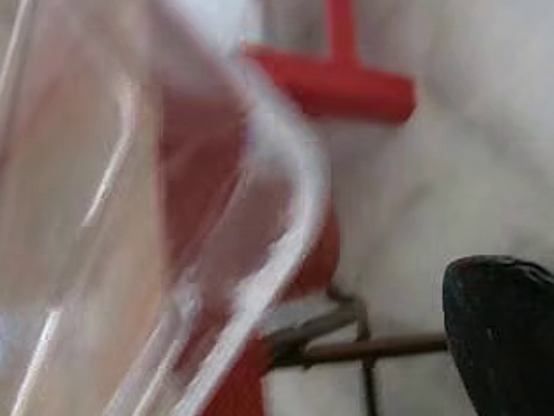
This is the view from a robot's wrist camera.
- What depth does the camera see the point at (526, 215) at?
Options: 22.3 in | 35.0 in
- 35.0 in
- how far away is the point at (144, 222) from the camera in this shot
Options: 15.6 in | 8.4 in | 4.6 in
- 4.6 in
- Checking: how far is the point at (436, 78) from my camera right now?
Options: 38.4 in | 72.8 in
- 38.4 in
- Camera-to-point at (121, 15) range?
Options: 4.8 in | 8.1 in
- 4.8 in
